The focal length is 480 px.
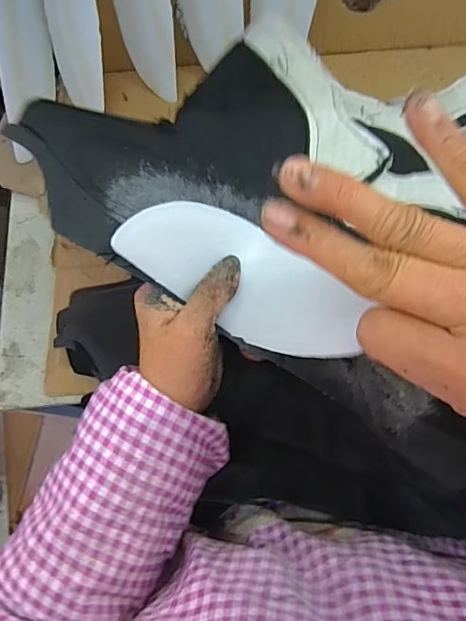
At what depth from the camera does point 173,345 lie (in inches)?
11.88

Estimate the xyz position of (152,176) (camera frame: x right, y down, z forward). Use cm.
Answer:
(-5.4, -9.0, 31.1)

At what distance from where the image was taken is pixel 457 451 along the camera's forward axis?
0.909ft

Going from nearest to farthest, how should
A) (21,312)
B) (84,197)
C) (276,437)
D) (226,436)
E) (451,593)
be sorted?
(451,593) → (84,197) → (226,436) → (276,437) → (21,312)

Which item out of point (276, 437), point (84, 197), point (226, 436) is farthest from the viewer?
point (276, 437)

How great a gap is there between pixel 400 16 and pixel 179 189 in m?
0.441

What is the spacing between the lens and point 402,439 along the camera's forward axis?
287 mm

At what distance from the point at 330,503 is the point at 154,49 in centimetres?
48.9

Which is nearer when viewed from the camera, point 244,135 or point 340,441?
point 244,135

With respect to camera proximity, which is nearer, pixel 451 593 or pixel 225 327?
pixel 451 593

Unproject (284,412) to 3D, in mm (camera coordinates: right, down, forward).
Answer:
(39, 75, 373)

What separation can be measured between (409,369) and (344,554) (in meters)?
0.175

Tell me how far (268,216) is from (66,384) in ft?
1.190

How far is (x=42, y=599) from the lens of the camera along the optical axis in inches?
11.67

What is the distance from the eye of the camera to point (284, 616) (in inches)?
10.01

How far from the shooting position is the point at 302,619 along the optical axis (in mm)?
254

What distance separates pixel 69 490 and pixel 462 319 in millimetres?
256

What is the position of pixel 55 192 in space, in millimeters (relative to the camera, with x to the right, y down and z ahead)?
(-111, -75, 292)

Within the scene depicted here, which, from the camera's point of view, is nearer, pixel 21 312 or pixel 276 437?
pixel 276 437

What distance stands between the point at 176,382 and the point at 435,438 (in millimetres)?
154

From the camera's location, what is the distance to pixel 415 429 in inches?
11.29

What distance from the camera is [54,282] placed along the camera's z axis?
0.512m

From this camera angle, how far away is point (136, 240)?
0.292m
